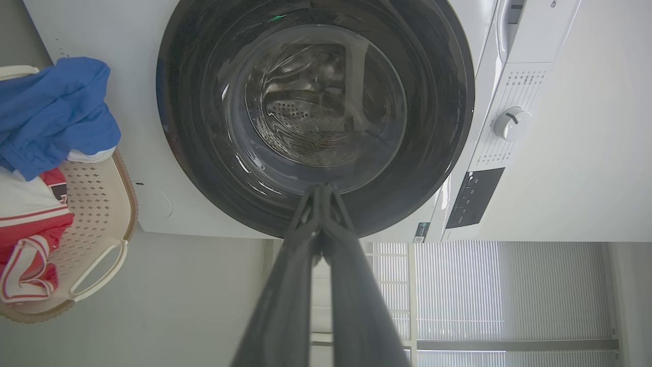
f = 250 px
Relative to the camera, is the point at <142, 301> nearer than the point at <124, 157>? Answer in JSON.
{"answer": false}
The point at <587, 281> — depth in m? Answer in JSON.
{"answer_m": 1.981}
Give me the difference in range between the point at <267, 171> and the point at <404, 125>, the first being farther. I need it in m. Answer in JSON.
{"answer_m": 0.080}
